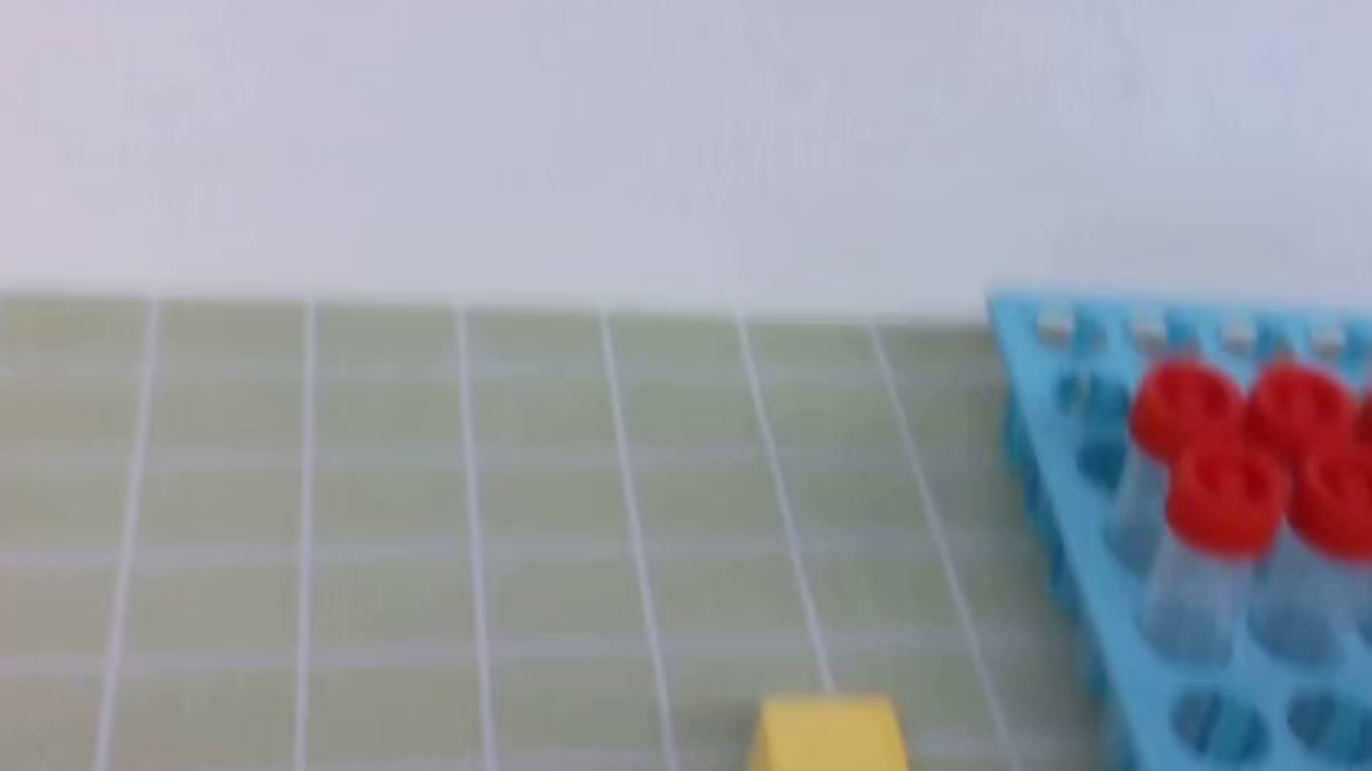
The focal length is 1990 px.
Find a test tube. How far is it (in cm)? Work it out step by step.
Pixel: (1229, 487)
Endpoints: (1160, 540), (1255, 564)
Size in pixels = √((1255 − 1160)² + (564 − 540)²) = 98 px
True size ≈ 2.9 cm
Depth = focal length × true size / size in pixels = 1990 × 2.9 / 98 = 58.9 cm
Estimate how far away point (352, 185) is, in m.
0.718
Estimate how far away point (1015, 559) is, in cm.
70.5
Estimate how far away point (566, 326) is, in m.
0.771
